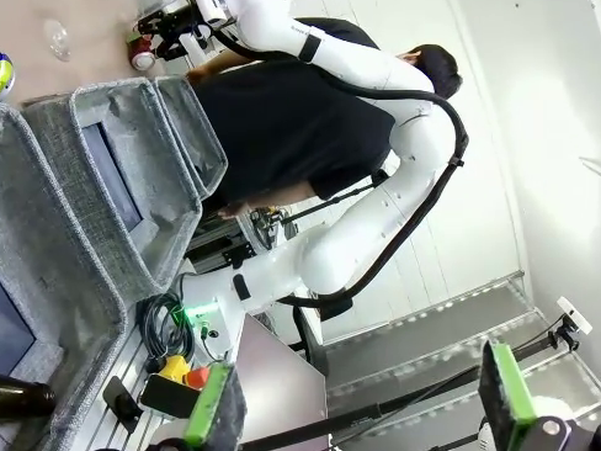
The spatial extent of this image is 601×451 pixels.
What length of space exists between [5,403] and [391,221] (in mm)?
768

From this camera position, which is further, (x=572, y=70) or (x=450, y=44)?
(x=450, y=44)

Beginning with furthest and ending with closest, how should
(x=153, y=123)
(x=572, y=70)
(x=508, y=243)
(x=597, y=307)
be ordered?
1. (x=508, y=243)
2. (x=597, y=307)
3. (x=572, y=70)
4. (x=153, y=123)

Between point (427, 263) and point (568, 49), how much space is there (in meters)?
2.196

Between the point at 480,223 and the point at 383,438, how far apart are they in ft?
6.304

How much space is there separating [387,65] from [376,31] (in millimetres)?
2589

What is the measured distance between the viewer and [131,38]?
0.872 m

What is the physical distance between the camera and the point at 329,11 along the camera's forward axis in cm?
308.2

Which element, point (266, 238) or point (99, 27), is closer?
point (99, 27)

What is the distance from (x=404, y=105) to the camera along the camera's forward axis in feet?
2.700

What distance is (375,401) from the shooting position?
3.382 metres

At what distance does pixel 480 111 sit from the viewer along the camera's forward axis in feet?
10.608

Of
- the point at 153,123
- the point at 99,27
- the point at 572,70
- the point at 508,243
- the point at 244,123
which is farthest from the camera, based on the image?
the point at 508,243

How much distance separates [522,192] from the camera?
3.153 metres

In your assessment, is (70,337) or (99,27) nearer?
(70,337)

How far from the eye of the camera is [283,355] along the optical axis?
1300 mm

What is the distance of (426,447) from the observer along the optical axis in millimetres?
2867

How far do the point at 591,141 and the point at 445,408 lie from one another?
7.125 ft

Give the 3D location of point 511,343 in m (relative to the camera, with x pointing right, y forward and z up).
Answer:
(1.749, 3.311, -0.952)

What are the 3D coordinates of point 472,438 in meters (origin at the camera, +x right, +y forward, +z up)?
(0.611, 1.367, -0.740)

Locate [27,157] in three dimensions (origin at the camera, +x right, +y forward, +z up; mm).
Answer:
(-227, 322, 60)

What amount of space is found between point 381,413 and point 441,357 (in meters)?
3.154

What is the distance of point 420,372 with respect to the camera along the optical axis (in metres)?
3.430
